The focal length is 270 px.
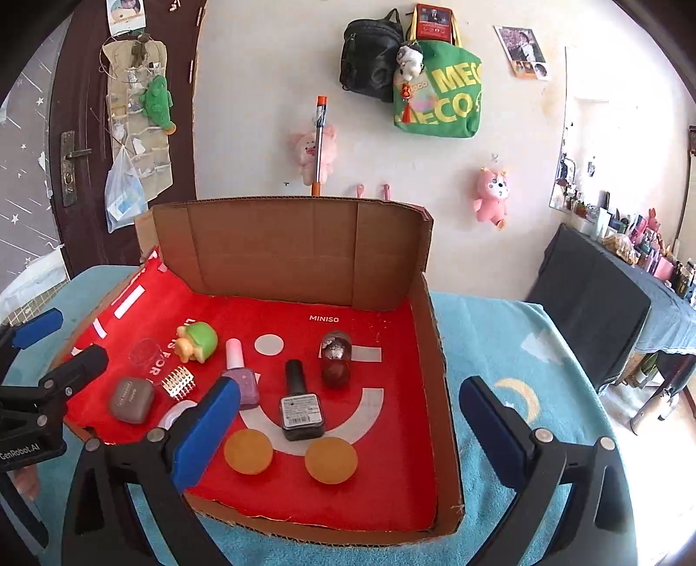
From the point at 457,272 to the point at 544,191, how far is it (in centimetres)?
59.7

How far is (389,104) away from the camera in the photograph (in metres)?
0.834

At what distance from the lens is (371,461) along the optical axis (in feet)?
0.583

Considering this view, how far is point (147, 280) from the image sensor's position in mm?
286

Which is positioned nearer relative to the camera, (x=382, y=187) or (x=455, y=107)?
(x=455, y=107)

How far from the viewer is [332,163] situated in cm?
100.5

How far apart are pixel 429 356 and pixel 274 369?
0.481 feet

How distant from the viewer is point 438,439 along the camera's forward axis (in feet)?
0.492

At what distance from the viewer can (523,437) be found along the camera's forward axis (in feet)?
0.201

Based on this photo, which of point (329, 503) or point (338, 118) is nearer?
point (329, 503)

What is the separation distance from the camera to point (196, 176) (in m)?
1.119

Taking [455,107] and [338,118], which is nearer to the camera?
[455,107]

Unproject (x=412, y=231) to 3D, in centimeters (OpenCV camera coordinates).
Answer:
(6.7, -7.5, 26.9)

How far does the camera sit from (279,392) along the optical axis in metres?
0.228

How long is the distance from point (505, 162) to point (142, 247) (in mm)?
1223

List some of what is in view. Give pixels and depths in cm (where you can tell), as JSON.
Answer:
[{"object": "green-and-yellow toy", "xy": [197, 341], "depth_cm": 22.9}, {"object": "clear round lid", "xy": [145, 353]}, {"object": "cardboard box", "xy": [429, 304], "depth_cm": 21.9}, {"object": "lilac polish bottle", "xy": [240, 373], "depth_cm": 21.5}, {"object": "teal cloth", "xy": [500, 349], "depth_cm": 29.4}, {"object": "dark red bottle", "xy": [336, 363], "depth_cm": 23.4}]

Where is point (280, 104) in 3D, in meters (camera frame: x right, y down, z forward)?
(-0.292, -0.843, 0.882)

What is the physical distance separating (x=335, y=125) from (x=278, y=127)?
0.254 meters
